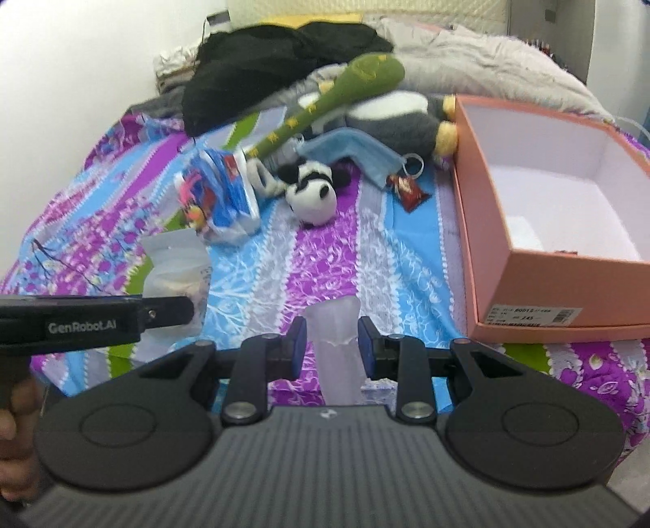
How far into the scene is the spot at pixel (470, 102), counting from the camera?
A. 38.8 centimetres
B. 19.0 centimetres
A
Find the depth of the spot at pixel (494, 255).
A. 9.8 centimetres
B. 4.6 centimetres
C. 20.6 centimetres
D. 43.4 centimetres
C
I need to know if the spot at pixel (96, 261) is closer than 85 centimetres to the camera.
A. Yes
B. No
A
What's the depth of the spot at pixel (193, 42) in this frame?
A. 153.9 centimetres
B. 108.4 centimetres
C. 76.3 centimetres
A
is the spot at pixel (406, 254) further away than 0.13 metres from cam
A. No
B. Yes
B
